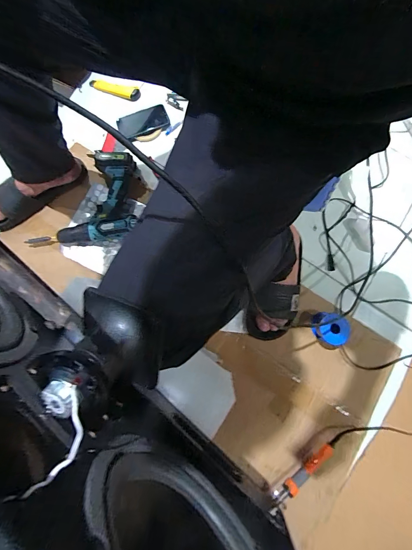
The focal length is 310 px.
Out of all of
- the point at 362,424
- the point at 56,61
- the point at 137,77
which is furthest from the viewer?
the point at 362,424

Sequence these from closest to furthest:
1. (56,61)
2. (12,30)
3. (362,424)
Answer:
(12,30) → (56,61) → (362,424)

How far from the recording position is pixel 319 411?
751mm

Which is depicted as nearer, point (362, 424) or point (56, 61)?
point (56, 61)

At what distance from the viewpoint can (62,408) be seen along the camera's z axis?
26.5 cm

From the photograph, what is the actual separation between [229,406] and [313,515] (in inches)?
17.82

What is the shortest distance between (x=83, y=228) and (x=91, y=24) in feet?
1.572

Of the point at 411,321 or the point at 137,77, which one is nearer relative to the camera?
the point at 137,77

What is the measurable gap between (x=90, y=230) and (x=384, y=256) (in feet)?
2.417

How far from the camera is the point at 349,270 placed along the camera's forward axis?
76.9cm

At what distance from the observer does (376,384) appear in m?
0.755

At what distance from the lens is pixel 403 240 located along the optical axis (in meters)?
0.784

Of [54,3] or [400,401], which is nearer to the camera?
[54,3]

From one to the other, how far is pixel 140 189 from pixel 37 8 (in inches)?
20.17

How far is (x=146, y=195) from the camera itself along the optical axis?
2.594 ft

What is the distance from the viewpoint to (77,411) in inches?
9.58

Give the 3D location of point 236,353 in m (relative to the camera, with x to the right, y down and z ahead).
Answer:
(0.074, 0.174, 0.792)

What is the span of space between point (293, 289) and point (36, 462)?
574mm

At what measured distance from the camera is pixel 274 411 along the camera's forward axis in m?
0.765

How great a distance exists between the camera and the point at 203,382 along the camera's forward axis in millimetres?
493

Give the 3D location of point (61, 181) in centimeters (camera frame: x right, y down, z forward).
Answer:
(-36.6, -24.3, 74.5)

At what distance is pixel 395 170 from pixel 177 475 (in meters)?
0.836

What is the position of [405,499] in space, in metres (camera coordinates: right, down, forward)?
(0.414, 0.446, 0.737)
